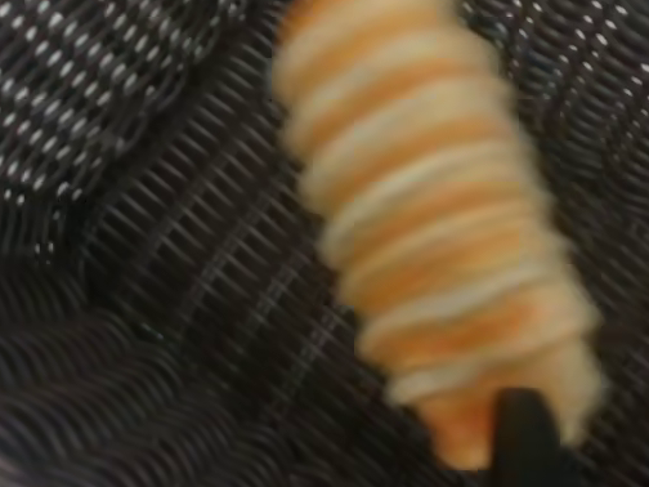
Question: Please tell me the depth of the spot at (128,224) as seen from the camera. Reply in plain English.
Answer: The camera sees the spot at (128,224) at a depth of 0.264 m.

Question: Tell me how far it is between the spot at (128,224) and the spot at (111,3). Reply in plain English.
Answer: The Euclidean distance from the spot at (128,224) to the spot at (111,3) measures 0.072 m.

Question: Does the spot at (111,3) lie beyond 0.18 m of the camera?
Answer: yep

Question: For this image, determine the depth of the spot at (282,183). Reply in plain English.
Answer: The photo places the spot at (282,183) at a depth of 0.262 m.

